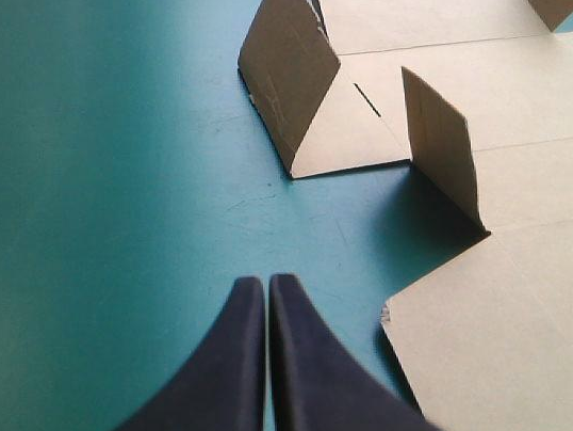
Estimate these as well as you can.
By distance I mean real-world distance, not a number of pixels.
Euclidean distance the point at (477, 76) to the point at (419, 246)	10.1 inches.
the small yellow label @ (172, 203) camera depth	Not in view.
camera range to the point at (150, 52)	20.5 inches.
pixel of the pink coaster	Not in frame.
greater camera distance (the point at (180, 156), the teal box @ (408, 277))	No teal box visible.
